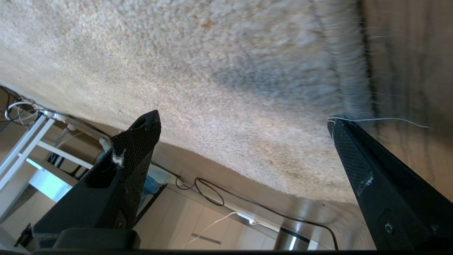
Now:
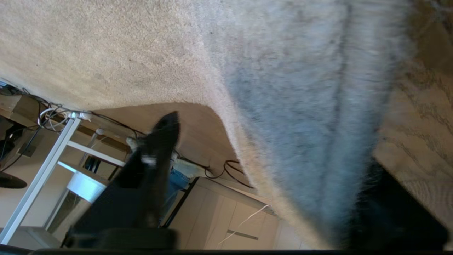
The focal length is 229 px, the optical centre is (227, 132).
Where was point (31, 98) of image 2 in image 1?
[0, 89]
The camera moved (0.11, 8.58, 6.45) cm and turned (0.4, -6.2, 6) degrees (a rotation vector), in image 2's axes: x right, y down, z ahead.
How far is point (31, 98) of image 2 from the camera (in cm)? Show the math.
In image 1: (0, 89)
Lens distortion: too large to triangulate
Depth ≈ 133.6 cm
